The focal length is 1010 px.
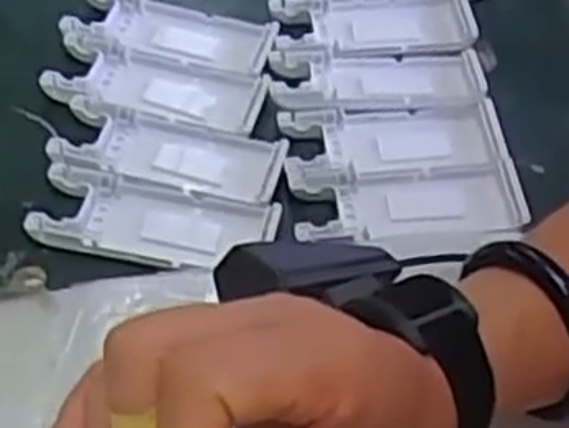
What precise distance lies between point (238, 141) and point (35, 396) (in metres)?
0.158

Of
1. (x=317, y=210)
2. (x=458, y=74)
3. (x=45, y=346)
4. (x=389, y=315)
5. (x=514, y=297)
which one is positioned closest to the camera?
(x=389, y=315)

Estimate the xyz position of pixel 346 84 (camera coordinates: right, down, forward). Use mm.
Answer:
(31, -63, 497)

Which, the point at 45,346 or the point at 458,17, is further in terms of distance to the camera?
the point at 458,17

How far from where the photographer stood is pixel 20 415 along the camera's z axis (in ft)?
1.241

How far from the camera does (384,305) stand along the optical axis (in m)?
0.318

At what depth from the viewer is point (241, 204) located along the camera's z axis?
0.457 metres

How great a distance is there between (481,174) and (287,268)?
158 mm

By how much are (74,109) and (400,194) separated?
16.2cm

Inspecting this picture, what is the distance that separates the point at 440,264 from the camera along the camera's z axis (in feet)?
1.354

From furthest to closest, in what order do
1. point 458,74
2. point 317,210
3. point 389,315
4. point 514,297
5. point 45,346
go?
point 458,74, point 317,210, point 45,346, point 514,297, point 389,315

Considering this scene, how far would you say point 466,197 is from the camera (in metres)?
0.461

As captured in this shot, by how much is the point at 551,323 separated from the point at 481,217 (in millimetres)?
115

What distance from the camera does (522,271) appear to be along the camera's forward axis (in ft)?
1.167

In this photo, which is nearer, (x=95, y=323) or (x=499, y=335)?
(x=499, y=335)

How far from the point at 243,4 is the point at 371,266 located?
220 mm

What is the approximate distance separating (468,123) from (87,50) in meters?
0.191

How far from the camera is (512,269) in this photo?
35.8cm

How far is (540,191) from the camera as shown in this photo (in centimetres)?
47.1

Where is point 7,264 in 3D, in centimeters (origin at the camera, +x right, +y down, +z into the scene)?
(-11.8, 2.2, 43.5)

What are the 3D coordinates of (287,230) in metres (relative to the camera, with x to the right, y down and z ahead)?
(0.002, 0.007, 0.447)

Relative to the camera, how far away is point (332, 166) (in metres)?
0.467

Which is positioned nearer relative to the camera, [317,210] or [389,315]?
[389,315]
